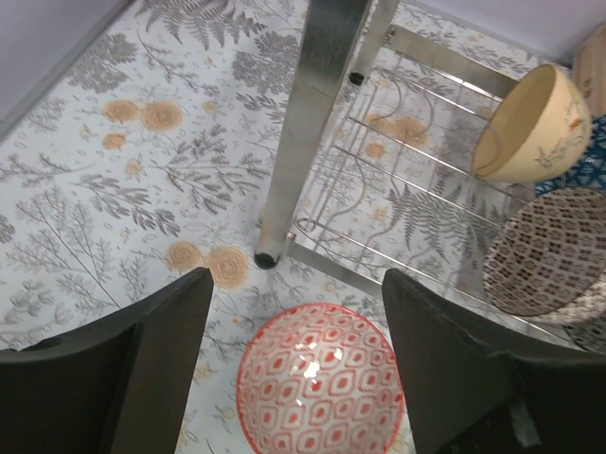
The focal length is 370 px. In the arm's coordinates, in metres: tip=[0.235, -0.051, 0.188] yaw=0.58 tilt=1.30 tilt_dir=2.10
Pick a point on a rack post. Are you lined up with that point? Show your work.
Rack post: pixel (303, 132)
Spot straight below the gripper: (268, 329)
Gap right in the image ≈ 0.004 m
Gap up in the image ≈ 0.073 m
Image right, in the arm's axes = (cos(yaw), sin(yaw)) = (cos(0.58), sin(0.58)) = (0.836, 0.548)
Image up, in the arm's axes = (-sin(yaw), cos(yaw)) = (-0.548, 0.836)
Move = gap right × image right + gap up × image up = 0.004 × (0.836, 0.548) + 0.073 × (-0.548, 0.836) = (-0.037, 0.063) m
New position = tip + move = (0.235, -0.051) + (-0.037, 0.063) = (0.198, 0.012) m
Length of the move = √((-0.037)² + 0.063²) = 0.073 m
Lined up (within 0.02 m)? 0.073 ≥ 0.02, so no
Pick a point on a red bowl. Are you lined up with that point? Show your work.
Red bowl: pixel (317, 383)
Spot straight below the gripper: (268, 329)
Gap right in the image ≈ 0.045 m
Gap up in the image ≈ -0.035 m
Image right, in the arm's axes = (cos(yaw), sin(yaw)) = (cos(0.58), sin(0.58)) = (0.836, 0.548)
Image up, in the arm's axes = (-sin(yaw), cos(yaw)) = (-0.548, 0.836)
Move = gap right × image right + gap up × image up = 0.045 × (0.836, 0.548) + (-0.035) × (-0.548, 0.836) = (0.057, -0.005) m
New position = tip + move = (0.235, -0.051) + (0.057, -0.005) = (0.292, -0.056) m
Length of the move = √(0.057² + (-0.005)²) = 0.057 m
Lined up (within 0.02 m)? 0.057 ≥ 0.02, so no
